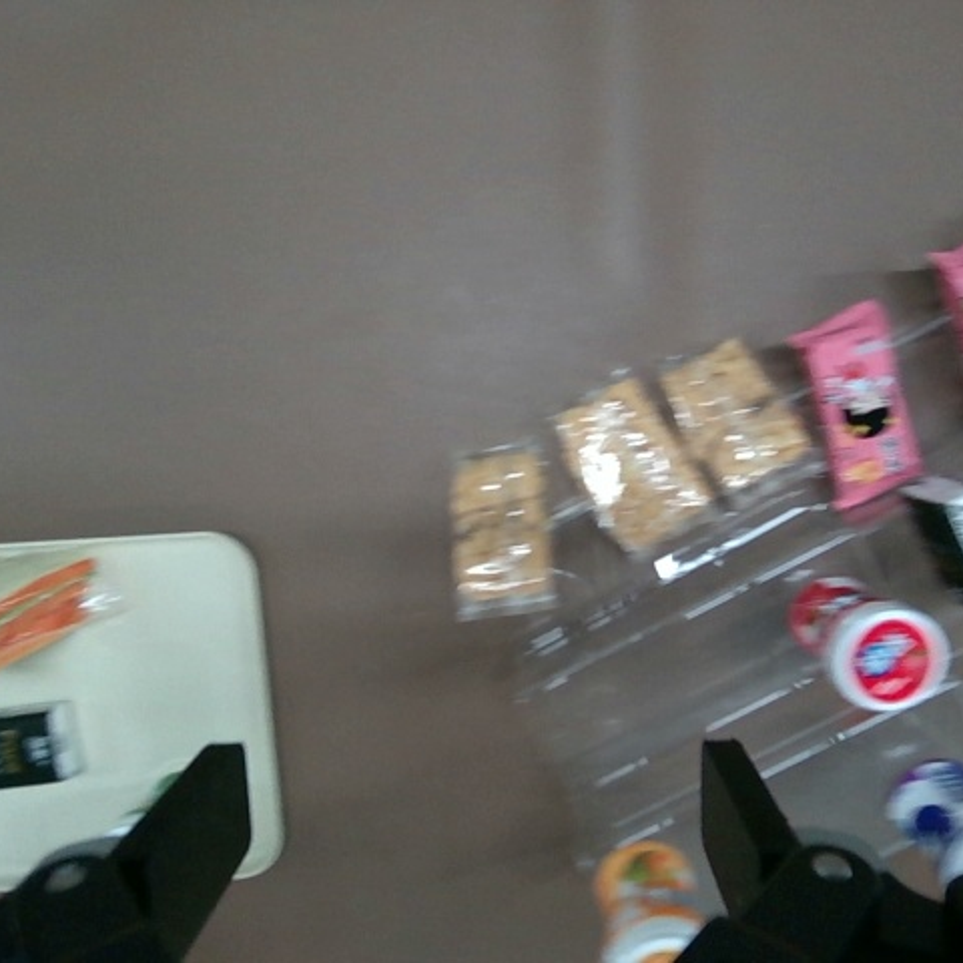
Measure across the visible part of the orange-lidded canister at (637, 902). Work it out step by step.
Actual size ≈ 5.2 cm
Edge pixels: (598, 906), (698, 897)
Size in the image = √((698 - 598)² + (906 - 897)²) = 100 px
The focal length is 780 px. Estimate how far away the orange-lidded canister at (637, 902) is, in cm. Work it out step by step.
Distance = focal length × actual size / size in the image = 780 × 5.2 / 100 = 40.6 cm
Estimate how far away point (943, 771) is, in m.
0.41
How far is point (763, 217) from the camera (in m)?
0.54
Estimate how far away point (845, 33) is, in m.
0.53
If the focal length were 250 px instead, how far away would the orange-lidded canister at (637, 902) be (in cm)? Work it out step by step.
Distance = focal length × actual size / size in the image = 250 × 5.2 / 100 = 13.0 cm
